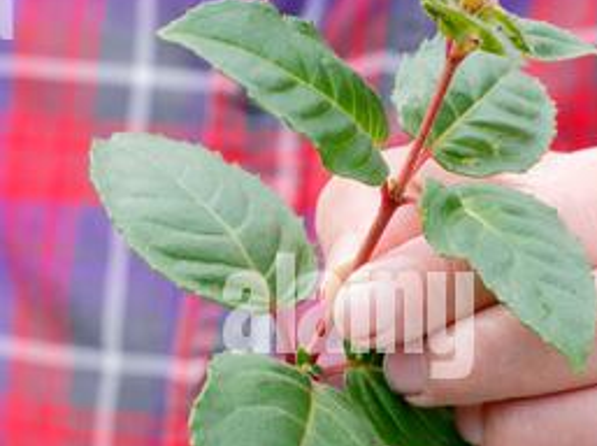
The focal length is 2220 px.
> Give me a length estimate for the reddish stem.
0.053 metres
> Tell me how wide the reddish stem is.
0.003 metres
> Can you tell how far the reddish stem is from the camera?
0.344 metres
